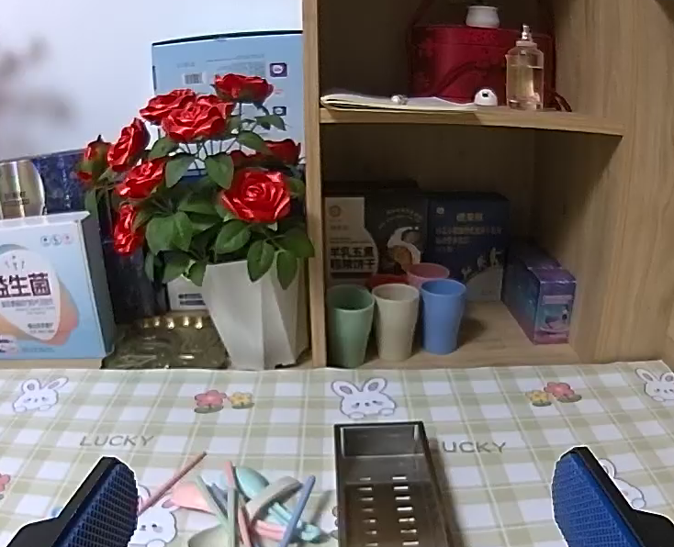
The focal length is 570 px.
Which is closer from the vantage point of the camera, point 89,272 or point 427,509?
point 427,509

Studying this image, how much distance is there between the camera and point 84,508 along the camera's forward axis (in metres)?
0.086

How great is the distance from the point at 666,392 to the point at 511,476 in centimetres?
32.0

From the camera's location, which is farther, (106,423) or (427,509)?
(106,423)

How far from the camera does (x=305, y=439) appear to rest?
2.085 ft

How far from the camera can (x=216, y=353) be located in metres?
0.885

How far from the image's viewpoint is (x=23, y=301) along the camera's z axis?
0.843 metres

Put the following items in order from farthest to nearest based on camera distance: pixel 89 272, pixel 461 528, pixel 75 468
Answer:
pixel 89 272 → pixel 75 468 → pixel 461 528

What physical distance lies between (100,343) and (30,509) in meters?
0.404

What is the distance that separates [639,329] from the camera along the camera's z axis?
2.566 feet

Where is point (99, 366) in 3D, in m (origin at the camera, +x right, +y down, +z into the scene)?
(-0.377, 0.143, 0.839)

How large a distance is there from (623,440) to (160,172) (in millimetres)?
641

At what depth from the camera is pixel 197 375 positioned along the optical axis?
0.780 metres

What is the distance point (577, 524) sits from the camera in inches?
3.75

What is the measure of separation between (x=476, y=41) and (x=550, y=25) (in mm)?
171

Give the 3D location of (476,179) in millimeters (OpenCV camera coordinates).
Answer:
(264, -182, 1055)

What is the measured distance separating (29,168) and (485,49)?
2.594ft

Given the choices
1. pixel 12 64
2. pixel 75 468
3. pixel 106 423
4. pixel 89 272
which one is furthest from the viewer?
pixel 12 64

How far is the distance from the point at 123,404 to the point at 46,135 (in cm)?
65.1

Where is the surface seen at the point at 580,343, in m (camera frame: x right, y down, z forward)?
(0.391, 0.108, 0.848)

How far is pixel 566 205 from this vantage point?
35.39 inches

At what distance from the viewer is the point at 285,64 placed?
93.1 cm

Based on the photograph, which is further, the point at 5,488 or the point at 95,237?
the point at 95,237
